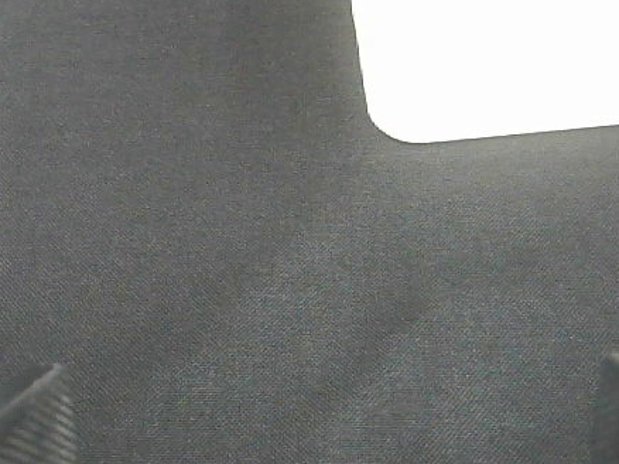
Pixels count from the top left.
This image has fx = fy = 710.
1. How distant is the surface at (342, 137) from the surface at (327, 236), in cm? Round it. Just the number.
7
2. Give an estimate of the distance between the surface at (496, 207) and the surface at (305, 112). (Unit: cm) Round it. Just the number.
13
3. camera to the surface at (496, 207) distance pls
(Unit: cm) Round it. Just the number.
40
